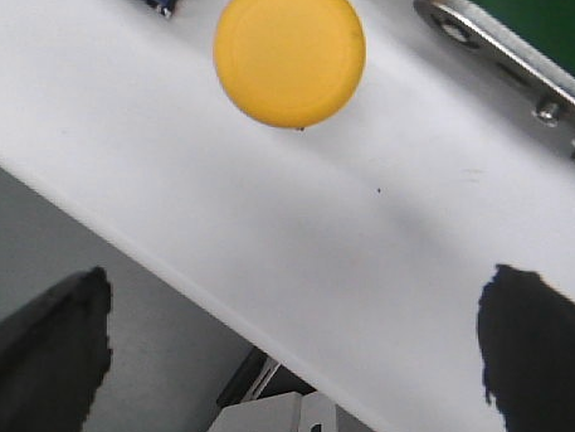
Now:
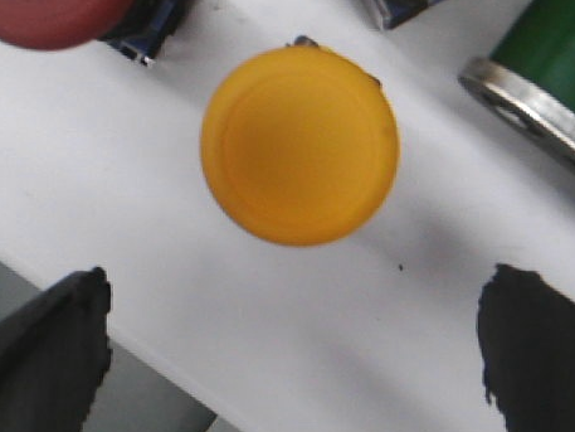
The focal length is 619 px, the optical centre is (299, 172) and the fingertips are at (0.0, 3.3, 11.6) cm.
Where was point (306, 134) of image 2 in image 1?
[294, 36]
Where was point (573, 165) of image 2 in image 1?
[505, 72]
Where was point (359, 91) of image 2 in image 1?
[333, 3]
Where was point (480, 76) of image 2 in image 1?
out of view
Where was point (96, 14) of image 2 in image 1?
out of view
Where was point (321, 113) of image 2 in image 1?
[305, 20]
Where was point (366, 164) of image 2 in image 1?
[340, 58]
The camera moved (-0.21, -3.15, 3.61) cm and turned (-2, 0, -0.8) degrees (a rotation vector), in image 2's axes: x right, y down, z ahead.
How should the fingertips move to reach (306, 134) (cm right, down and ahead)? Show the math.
Same point in image 1: (294, 36)
Lens distortion: small
Corrected for the turn = (294, 36) rotated by (2, 0, 0.8) degrees = (296, 13)
Parallax in y = 13 - 134 = -121 px
Pixels from centre = 13 - 172 = -159 px
Depth = (focal length * move down - pixels from centre * move ahead) / parallax = (619 * (-3.15) - (-159) * 3.61) / (-121) = (-1949.85 - (-573.99)) / (-121) = -1375.86 / (-121) = 11.4 cm
Right of the camera = (x - centre x) * depth / focal length = (306 - 299) * 11.4 / 619 = 0.1 cm
Down from the camera = (y - centre y) * depth / focal length = (134 - 172) * 11.4 / 619 = -0.7 cm
From the fingertips = (right, down, depth) - fingertips = (0.1, -0.7, 11.4) - (0.0, 3.3, 11.6) = (0.1, -4.0, -0.2) cm
If I closed now, would that point be between the fingertips? no
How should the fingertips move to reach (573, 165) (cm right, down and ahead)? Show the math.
Same point in image 1: (505, 72)
Lens distortion: small
Corrected for the turn = (505, 72) rotated by (2, 0, 0.8) degrees = (508, 53)
Parallax in y = 53 - 165 = -112 px
Pixels from centre = 53 - 172 = -119 px
Depth = (focal length * move down - pixels from centre * move ahead) / parallax = (619 * (-3.15) - (-119) * 3.61) / (-112) = (-1949.85 - (-429.59)) / (-112) = -1520.26 / (-112) = 13.6 cm
Right of the camera = (x - centre x) * depth / focal length = (573 - 299) * 13.6 / 619 = 6.0 cm
Down from the camera = (y - centre y) * depth / focal length = (165 - 172) * 13.6 / 619 = -0.2 cm
From the fingertips = (right, down, depth) - fingertips = (6.0, -0.2, 13.6) - (0.0, 3.3, 11.6) = (6.0, -3.5, 2.0) cm
If I closed now, would that point be between the fingertips? no
